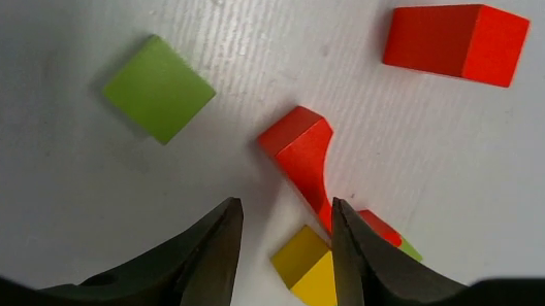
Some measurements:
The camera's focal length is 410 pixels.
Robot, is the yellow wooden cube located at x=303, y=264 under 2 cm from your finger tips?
No.
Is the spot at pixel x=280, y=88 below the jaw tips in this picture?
No.
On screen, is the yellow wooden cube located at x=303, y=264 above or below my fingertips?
Below.
